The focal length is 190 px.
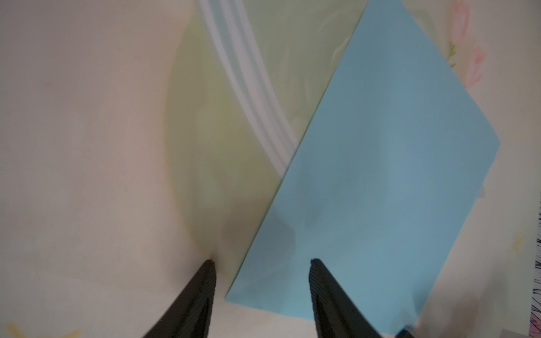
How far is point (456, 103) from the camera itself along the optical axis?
0.139 m

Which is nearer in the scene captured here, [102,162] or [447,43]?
[102,162]

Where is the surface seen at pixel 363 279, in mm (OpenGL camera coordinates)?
(69, -75, -132)

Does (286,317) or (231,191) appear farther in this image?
(286,317)

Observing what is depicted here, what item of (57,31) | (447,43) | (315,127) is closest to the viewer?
(57,31)

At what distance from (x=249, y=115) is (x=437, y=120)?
0.453 feet

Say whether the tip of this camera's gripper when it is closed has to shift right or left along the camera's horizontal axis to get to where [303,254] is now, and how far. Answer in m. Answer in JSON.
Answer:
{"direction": "right", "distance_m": 0.022}

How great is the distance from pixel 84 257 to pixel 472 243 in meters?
0.289

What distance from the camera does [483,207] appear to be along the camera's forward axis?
174 millimetres

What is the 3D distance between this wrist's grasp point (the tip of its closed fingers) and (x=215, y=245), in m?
0.028

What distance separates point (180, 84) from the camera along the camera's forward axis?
7.8cm

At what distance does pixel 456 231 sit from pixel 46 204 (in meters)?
0.267

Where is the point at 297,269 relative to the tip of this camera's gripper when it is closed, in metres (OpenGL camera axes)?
(0.019, -0.007, -0.015)

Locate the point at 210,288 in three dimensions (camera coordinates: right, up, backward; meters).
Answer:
(-0.025, -0.054, -0.088)

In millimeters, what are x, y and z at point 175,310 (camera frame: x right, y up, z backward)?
(-31, -47, -65)

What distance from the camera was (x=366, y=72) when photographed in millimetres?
109

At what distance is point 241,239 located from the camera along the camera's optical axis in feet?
0.315

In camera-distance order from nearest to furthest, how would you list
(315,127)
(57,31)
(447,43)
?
(57,31), (315,127), (447,43)

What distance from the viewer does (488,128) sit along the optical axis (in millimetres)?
157

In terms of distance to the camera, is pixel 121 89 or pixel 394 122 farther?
pixel 394 122

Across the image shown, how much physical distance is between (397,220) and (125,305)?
6.51 inches

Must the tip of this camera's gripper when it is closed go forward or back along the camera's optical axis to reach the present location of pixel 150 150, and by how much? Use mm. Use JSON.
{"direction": "back", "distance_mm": 18}

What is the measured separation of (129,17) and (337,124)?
10.2 cm

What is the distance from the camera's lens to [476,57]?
0.139m

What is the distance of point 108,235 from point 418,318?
238 millimetres

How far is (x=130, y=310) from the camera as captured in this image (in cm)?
8.3

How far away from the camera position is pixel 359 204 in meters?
0.121
